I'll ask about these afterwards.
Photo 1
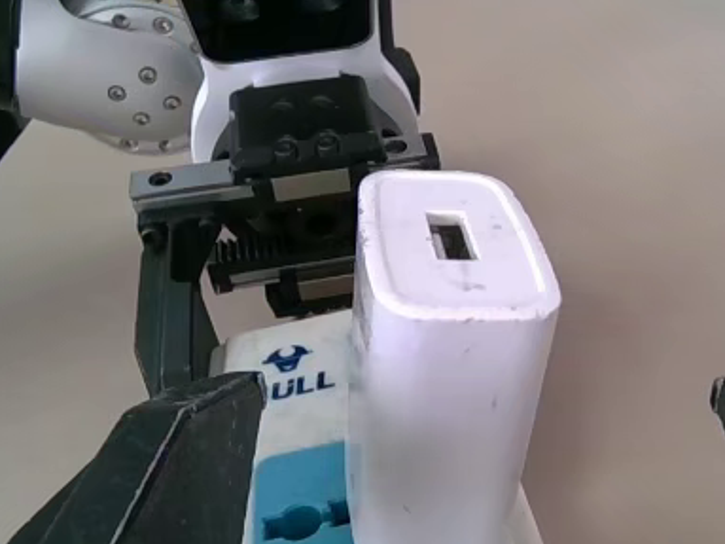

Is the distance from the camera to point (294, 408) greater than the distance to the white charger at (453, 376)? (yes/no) Yes
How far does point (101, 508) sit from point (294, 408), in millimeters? 92 millimeters
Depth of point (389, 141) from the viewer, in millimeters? 194 millimeters
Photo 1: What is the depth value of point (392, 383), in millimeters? 101 millimeters
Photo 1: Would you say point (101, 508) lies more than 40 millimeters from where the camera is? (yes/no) Yes
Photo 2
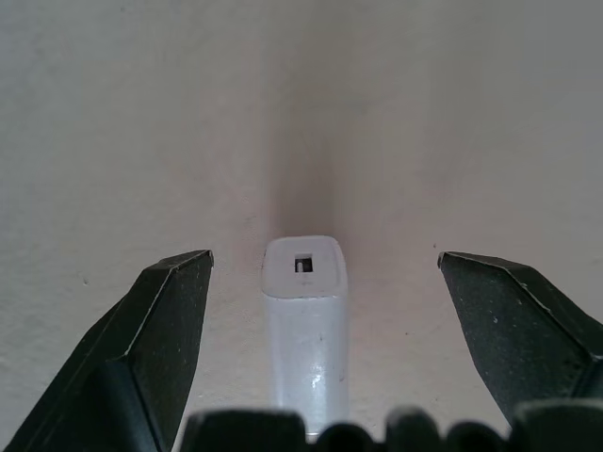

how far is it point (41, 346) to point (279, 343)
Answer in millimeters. 100 millimeters
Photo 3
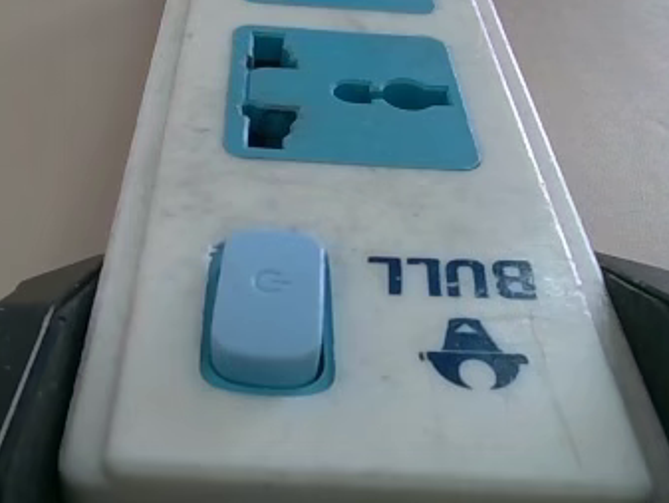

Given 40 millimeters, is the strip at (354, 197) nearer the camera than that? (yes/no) No
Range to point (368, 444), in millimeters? 71 millimeters
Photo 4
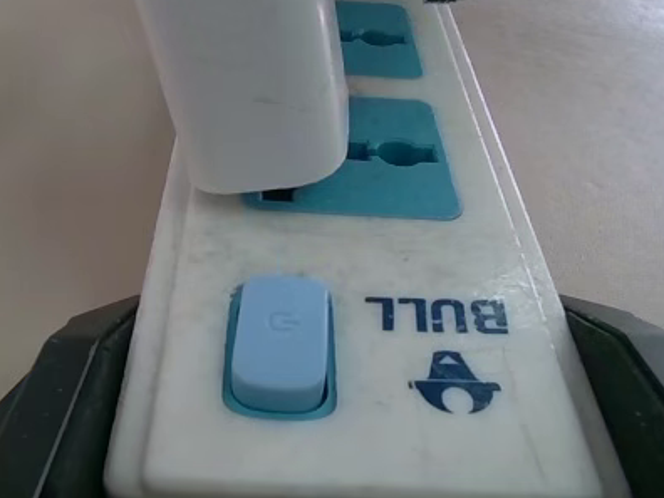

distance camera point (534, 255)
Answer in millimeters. 97 millimeters
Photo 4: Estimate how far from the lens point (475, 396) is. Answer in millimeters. 77 millimeters
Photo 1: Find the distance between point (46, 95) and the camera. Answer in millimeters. 253 millimeters
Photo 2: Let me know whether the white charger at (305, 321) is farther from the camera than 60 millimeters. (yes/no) Yes
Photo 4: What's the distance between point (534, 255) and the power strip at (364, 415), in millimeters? 38 millimeters
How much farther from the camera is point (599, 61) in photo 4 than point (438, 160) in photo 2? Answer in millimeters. 98 millimeters
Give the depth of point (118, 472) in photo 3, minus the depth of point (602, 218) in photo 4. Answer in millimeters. -95 millimeters
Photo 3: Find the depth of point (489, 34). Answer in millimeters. 126 millimeters
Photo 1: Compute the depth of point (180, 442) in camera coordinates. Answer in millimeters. 75 millimeters
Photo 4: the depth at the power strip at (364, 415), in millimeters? 74 millimeters
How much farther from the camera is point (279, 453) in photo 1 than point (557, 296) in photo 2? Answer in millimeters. 77 millimeters
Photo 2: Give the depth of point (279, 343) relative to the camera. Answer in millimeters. 103 millimeters
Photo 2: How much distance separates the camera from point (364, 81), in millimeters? 116 millimeters
